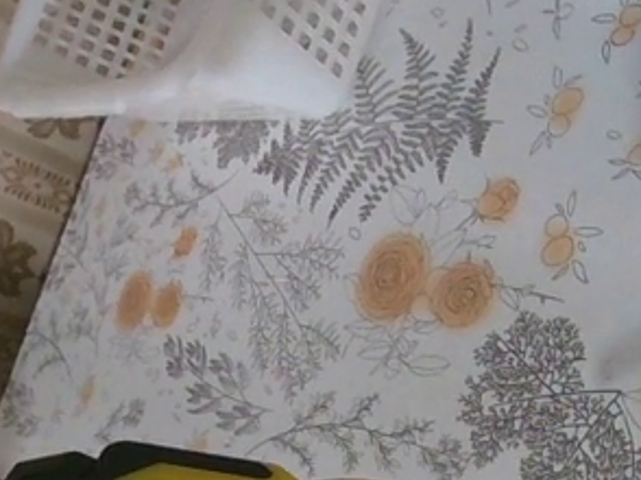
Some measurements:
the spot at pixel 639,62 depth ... 13 in
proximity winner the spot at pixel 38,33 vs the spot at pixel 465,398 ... the spot at pixel 465,398
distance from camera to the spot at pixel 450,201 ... 14 in
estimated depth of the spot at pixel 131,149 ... 24 in
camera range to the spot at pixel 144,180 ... 22 in
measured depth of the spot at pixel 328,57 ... 16 in
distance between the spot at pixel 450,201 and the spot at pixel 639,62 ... 3 in
